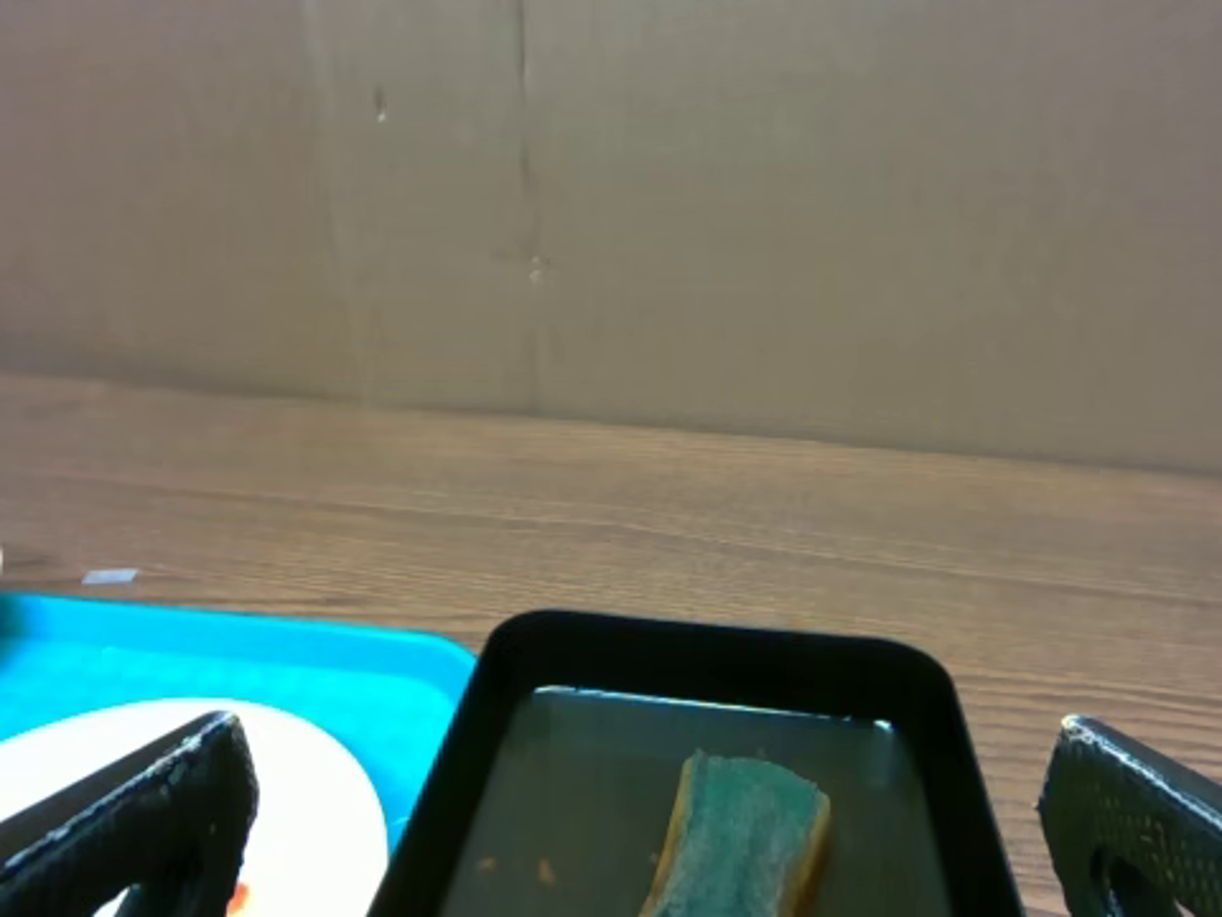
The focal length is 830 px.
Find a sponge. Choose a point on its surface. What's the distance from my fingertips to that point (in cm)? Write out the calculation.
Where the fingertips would meet: pixel (642, 758), depth ~ 9.5 cm
Sponge: pixel (744, 844), depth ~ 26.7 cm
Ahead = object depth - fingertip depth = 26.7 - 9.5 = 17.2 cm
Right of the fingertips ~ 3.3 cm
Down from the fingertips ~ 9.1 cm
Distance = sqrt(ahead**2 + right**2 + down**2) = sqrt(17.2**2 + 3.3**2 + 9.1**2) = 19.7 cm
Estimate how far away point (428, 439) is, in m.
0.61
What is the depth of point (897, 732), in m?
0.34
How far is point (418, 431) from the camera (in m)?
0.62
